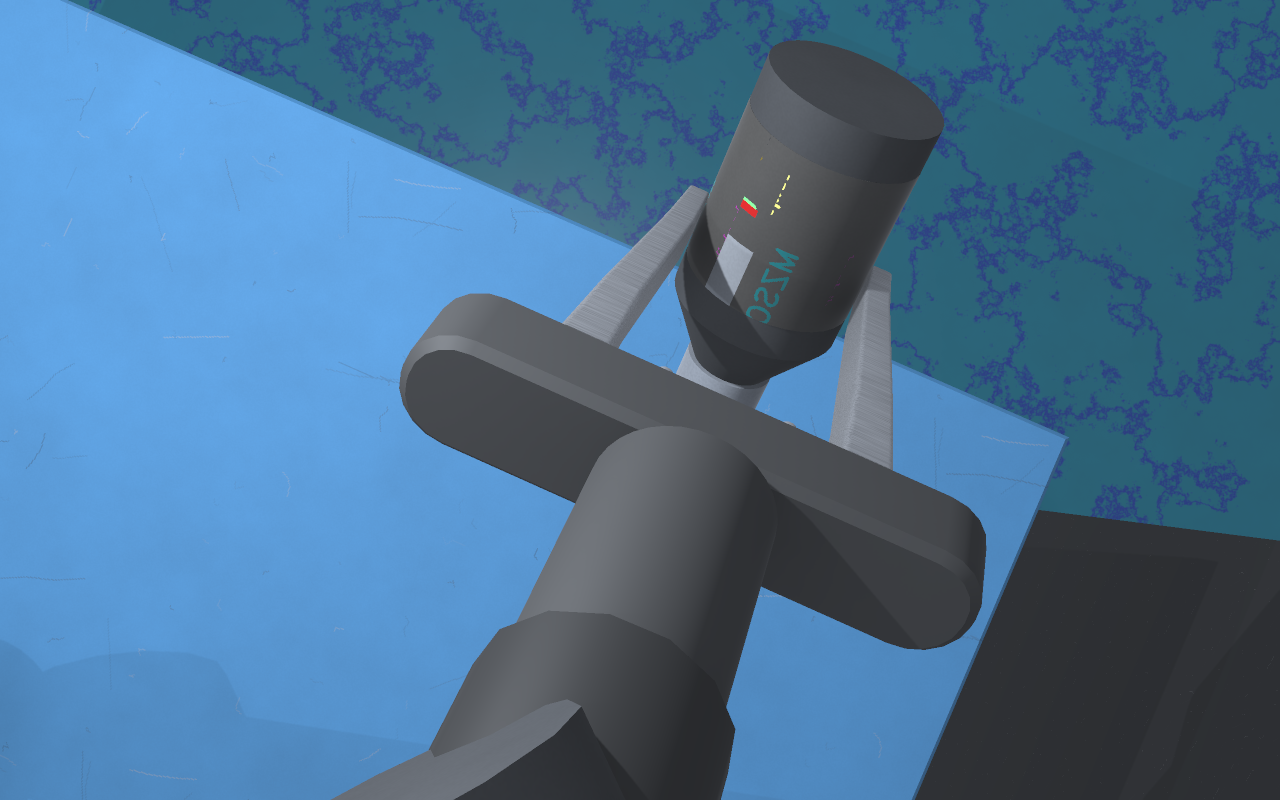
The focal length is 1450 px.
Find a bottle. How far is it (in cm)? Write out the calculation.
Location: (798, 213)
Opposite edges: (711, 189), (874, 261)
Apparent size = sqrt((874 - 711)^2 + (261 - 189)^2) = 178 px
Real size: about 5.5 cm
Distance from the camera = focal length * real size / apparent size = 1450 * 5.5 / 178 = 44.8 cm
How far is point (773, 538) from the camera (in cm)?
34.0
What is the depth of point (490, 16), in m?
1.495
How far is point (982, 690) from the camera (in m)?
1.317
